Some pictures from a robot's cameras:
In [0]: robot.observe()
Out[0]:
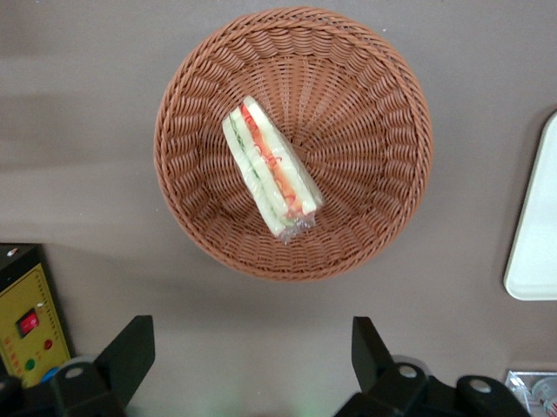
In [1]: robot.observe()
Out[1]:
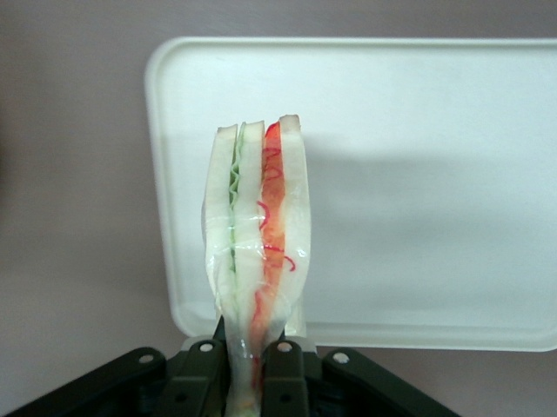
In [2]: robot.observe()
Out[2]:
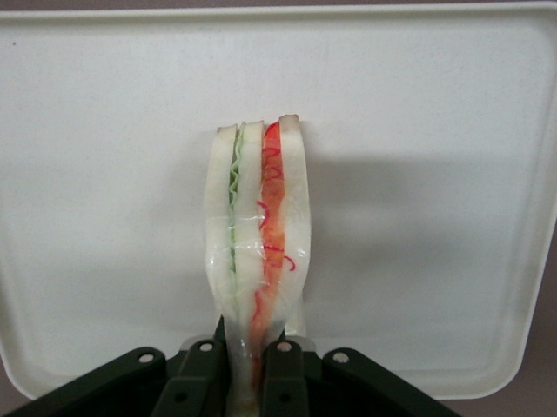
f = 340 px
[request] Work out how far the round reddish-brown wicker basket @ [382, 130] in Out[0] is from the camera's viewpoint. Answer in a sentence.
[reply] The depth is 38.1 centimetres.
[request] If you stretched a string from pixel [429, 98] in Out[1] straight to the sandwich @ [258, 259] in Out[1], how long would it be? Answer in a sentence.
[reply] The distance is about 20.2 centimetres.
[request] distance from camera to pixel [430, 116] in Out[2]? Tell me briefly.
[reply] Close to 20.3 centimetres.
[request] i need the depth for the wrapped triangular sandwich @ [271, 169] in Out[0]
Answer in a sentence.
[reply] It's 31.8 centimetres away.
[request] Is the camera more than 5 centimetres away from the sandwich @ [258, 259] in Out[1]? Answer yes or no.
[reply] Yes.
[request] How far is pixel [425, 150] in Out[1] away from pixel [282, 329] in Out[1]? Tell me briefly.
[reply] About 20.6 centimetres, straight-line.
